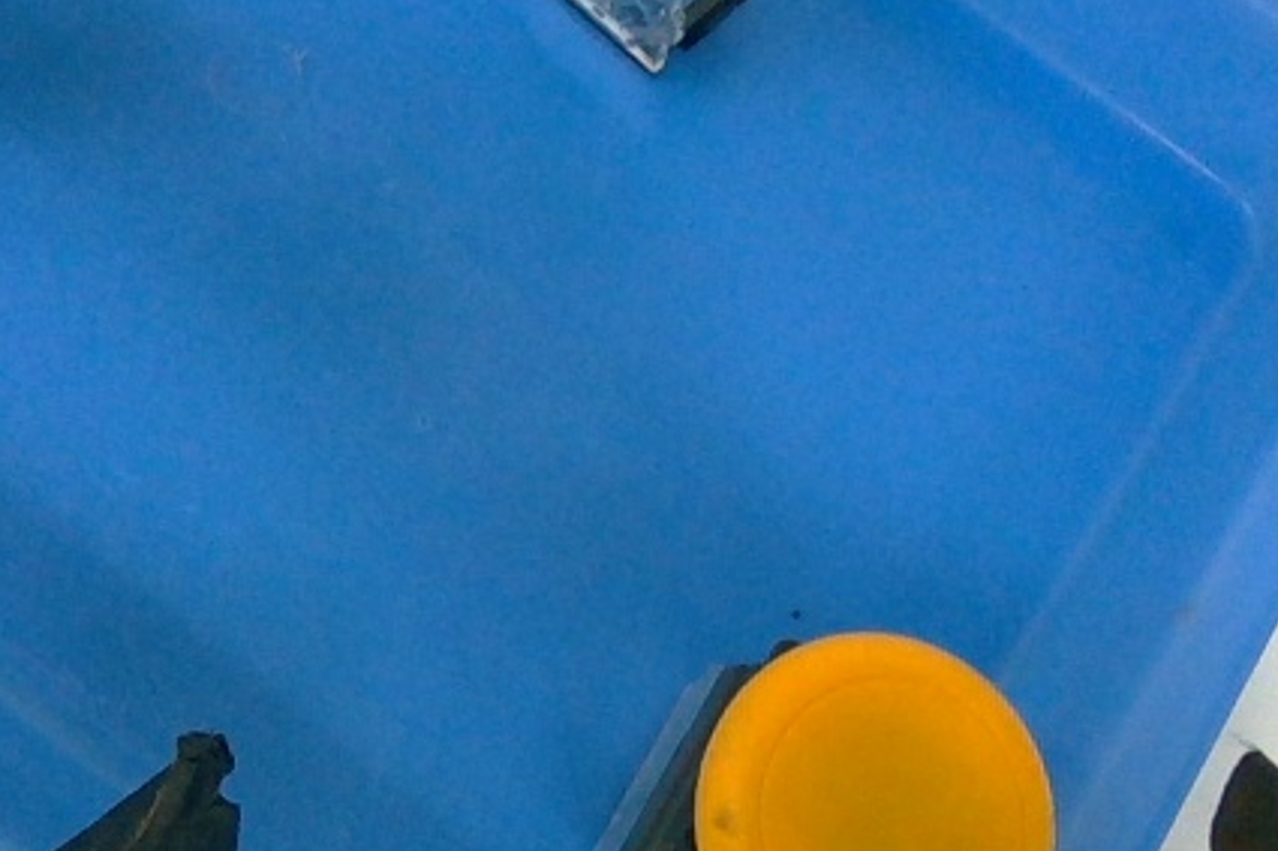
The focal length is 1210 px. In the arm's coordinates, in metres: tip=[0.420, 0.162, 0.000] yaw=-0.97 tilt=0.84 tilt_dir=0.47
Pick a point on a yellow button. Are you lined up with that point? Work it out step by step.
Yellow button: at (873, 822)
Spot straight below the gripper: (682, 819)
Offset right in the picture ≈ 0.019 m
Offset up in the picture ≈ -0.001 m
Picture right, in the arm's axes = (cos(yaw), sin(yaw)) = (cos(-0.97), sin(-0.97)) = (0.565, -0.825)
Picture up, in the arm's axes = (-sin(yaw), cos(yaw)) = (0.825, 0.565)
Move = offset right × picture right + offset up × picture up = 0.019 × (0.565, -0.825) + (-0.001) × (0.825, 0.565) = (0.010, -0.016) m
Target = tip + move = (0.420, 0.162) + (0.010, -0.016) = (0.430, 0.146) m
Distance to move = √(0.010² + (-0.016)²) = 0.019 m
Lined up (within 0.02 m)? 0.019 < 0.02, so yes
